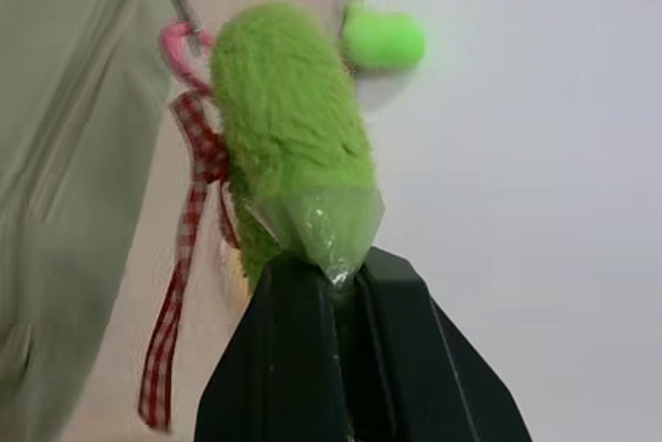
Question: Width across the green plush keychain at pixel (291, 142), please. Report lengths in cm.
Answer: 2.3 cm

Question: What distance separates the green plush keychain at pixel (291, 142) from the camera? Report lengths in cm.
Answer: It's about 9.6 cm away.

